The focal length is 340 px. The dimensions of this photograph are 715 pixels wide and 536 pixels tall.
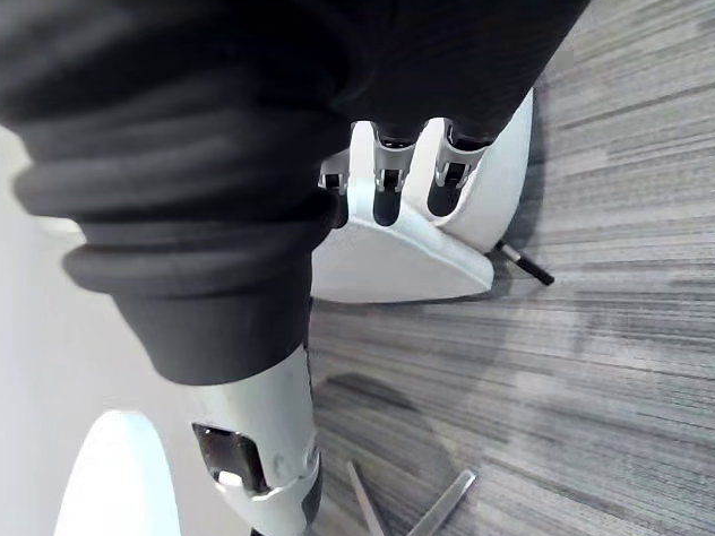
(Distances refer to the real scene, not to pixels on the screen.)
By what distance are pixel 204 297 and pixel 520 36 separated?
7.6 centimetres

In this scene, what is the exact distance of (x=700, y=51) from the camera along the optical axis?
52.6 centimetres

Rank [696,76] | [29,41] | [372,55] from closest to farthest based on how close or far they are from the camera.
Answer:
[29,41] → [372,55] → [696,76]

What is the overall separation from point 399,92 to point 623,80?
2.425 ft

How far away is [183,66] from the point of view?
0.042 m

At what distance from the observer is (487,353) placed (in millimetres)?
672

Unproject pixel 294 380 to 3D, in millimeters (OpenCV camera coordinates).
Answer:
(-14, 25, 75)

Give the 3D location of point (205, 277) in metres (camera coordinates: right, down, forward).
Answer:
(-0.026, 0.002, 0.057)

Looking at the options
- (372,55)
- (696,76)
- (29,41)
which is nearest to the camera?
(29,41)

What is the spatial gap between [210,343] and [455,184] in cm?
13.5

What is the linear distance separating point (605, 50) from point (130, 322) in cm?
84.5

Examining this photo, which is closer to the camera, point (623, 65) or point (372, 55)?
point (372, 55)

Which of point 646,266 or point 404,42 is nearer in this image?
point 404,42

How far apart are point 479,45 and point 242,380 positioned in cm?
7.8

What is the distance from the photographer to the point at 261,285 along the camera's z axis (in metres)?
0.062

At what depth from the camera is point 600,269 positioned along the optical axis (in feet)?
1.871

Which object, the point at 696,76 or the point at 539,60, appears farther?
the point at 696,76

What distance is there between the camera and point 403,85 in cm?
7.3

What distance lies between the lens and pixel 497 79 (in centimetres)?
7.6

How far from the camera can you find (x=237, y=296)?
61mm

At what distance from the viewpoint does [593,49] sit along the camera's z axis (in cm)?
64.7

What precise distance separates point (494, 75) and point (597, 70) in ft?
2.475

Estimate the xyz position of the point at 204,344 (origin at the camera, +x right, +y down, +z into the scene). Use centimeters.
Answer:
(-2.9, 1.4, 6.3)
